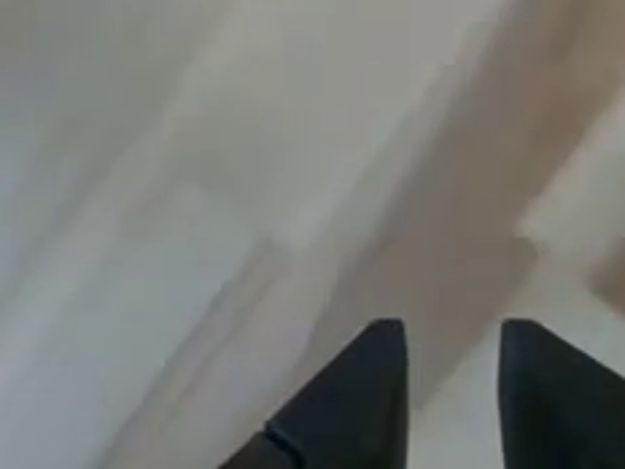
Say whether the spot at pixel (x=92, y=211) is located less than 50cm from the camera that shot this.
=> yep
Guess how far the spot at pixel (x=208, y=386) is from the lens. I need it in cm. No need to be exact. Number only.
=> 27
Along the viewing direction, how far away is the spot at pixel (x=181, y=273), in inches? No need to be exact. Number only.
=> 11
